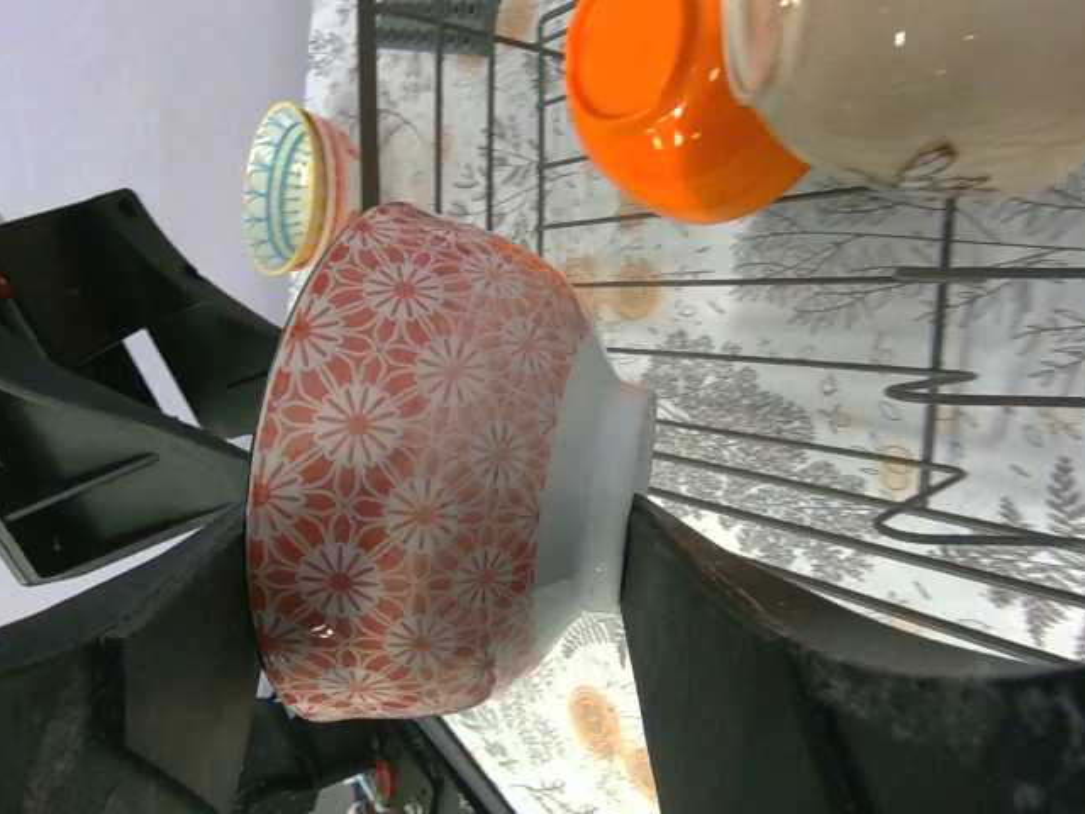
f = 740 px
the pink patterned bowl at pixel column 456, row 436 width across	6.4 cm
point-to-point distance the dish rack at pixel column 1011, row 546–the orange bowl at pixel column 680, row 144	17.3 cm
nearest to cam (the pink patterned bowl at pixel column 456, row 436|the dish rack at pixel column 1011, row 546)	the pink patterned bowl
